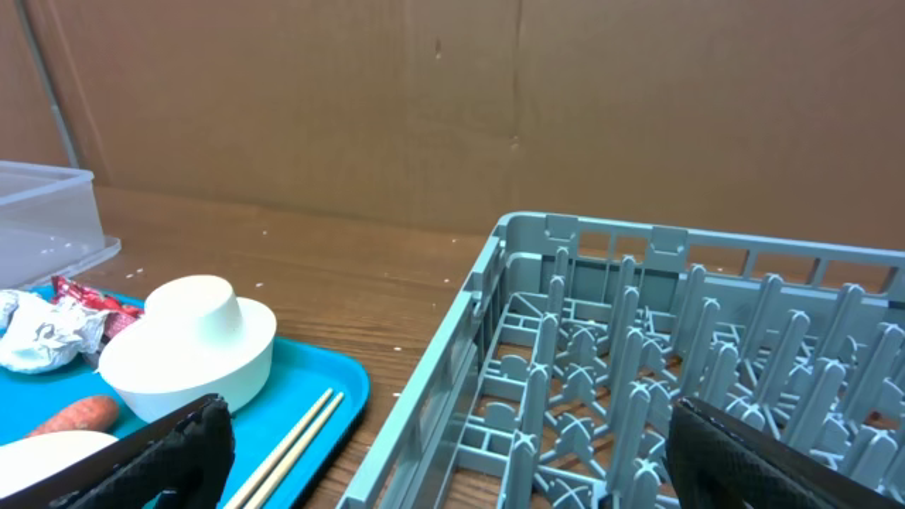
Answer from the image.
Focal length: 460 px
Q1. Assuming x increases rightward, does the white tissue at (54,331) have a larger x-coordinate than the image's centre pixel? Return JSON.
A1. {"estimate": "no"}

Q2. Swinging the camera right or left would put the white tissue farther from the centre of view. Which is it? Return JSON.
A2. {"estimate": "right"}

